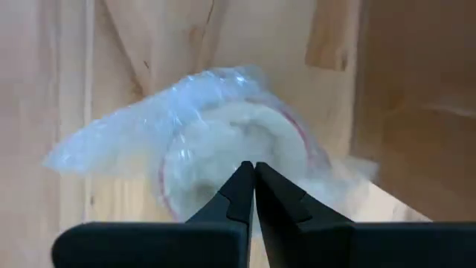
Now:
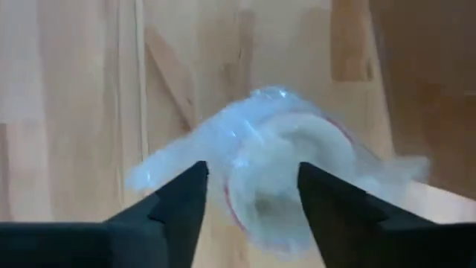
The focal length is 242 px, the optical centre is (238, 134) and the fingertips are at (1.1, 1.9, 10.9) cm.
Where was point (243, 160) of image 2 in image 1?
[182, 147]
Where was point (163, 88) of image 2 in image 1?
[116, 43]
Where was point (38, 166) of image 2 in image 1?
out of view
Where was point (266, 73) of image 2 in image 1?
[236, 45]
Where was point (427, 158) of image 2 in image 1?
[377, 164]
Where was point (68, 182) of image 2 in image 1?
out of view
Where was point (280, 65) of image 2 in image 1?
[251, 40]
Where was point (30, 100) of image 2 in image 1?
out of view
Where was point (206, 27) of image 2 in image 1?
out of view
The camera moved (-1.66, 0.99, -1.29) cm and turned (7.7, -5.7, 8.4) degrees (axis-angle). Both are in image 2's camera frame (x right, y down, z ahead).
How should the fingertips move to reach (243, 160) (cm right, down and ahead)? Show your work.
Same point in image 1: (182, 147)
Lens distortion: small
Without the rotation = (182, 147) rotated by (-7.7, 5.7, -8.4) degrees = (211, 186)
Parallax in x = 211 - 243 = -32 px
Pixels from centre = 211 - 238 = -27 px
Depth = (focal length × move right - pixels from centre × move ahead) / parallax = (242 × (-1.66) - (-27) × (-1.29)) / (-32) = (-401.72 - 34.83) / (-32) = -436.55 / (-32) = 13.6 cm
Right of the camera = (x - centre x) × depth / focal length = (243 - 238) × 13.6 / 242 = 0.3 cm
Down from the camera = (y - centre y) × depth / focal length = (160 - 134) × 13.6 / 242 = 1.5 cm
From the fingertips = (right, down, depth) - fingertips = (0.3, 1.5, 13.6) - (1.1, 1.9, 10.9) = (-0.8, -0.4, 2.7) cm
Between the fingers? no
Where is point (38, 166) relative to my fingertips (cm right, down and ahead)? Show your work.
Same point in image 1: out of view, so can't triangulate
Depth ≈ 21.3 cm
Right of the camera ≈ -17.9 cm
Down from the camera ≈ 2.8 cm
From the fingertips = (right, down, depth) - fingertips = (-17.9, 2.8, 21.3) - (1.1, 1.9, 10.9) = (-19.0, 0.9, 10.4) cm
Between the fingers? no
